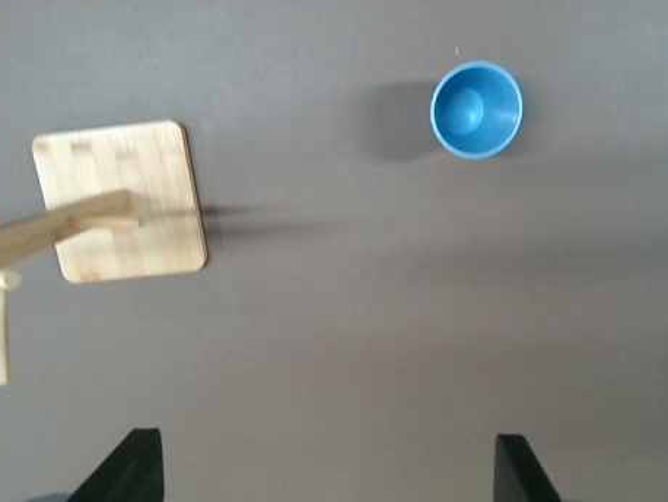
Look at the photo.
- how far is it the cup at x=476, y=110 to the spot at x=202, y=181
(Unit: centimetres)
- 29.7 cm
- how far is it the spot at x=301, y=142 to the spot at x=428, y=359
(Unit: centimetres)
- 28.2 cm
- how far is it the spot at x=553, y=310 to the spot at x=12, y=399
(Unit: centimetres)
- 64.2 cm
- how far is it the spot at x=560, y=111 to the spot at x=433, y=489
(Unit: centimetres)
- 46.5 cm
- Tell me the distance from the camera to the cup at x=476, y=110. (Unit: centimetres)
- 56.9 cm
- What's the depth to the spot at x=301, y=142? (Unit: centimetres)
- 59.5 cm
